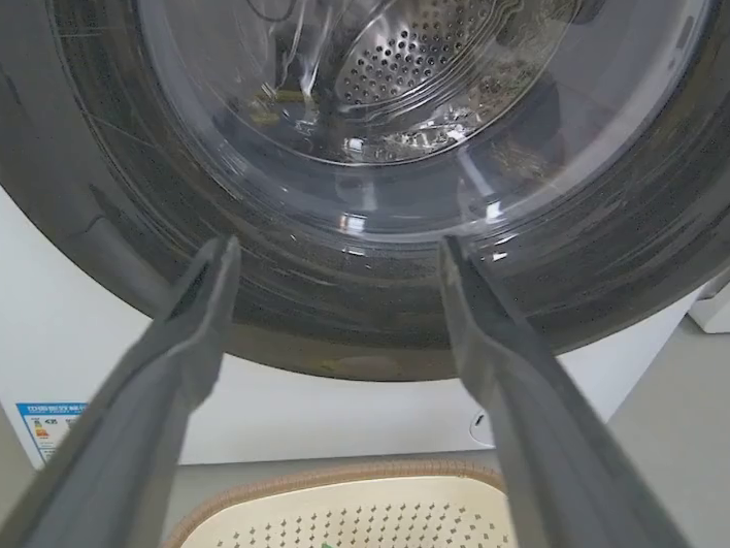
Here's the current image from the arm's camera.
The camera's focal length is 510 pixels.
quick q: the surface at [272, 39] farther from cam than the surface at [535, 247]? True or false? False
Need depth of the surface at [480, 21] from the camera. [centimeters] 31.9 cm
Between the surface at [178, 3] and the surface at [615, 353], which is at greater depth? The surface at [615, 353]
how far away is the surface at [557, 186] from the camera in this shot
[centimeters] 35.1 cm
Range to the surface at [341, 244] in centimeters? 35.9 cm
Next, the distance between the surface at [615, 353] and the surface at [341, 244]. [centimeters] 31.0 cm
